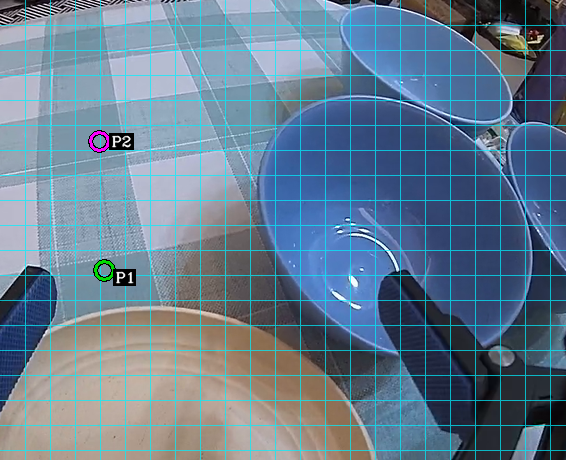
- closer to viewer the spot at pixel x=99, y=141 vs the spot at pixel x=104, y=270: the spot at pixel x=104, y=270
